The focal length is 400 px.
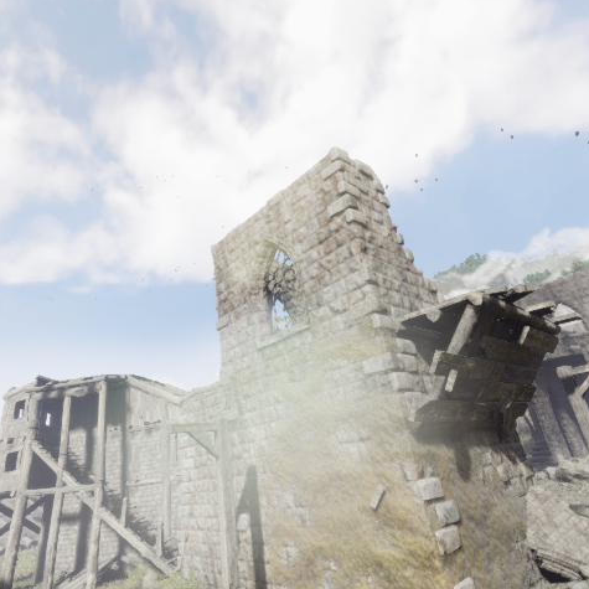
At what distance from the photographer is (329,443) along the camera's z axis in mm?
9365

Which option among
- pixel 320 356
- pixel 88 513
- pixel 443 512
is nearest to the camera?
pixel 443 512

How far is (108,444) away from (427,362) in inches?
781

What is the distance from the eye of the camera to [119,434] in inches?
874

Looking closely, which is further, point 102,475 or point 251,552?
point 102,475

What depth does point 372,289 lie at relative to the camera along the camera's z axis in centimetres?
942

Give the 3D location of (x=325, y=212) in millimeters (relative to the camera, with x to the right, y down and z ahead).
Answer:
(784, -2210, 10788)

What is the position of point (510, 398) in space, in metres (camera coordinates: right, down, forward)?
(5.53, 2.70, 10.95)

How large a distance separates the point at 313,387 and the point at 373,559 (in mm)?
3680

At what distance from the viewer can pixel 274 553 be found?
9924 mm

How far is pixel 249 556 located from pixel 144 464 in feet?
43.3

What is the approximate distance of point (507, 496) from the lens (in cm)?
1017

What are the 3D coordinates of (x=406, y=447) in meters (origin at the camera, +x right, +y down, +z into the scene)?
(2.15, 2.99, 8.09)

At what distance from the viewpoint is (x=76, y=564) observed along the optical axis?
64.7ft

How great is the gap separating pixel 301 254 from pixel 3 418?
21829 mm

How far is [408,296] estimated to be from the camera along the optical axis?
10.6 meters

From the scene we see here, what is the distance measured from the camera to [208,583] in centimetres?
1335

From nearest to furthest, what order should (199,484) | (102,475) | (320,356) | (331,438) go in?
(331,438) < (320,356) < (199,484) < (102,475)

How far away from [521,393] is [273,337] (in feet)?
22.5

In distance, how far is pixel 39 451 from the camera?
20369 mm

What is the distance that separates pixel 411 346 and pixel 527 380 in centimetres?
424

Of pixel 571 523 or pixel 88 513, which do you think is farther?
pixel 88 513

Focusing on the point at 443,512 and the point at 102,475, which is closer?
the point at 443,512
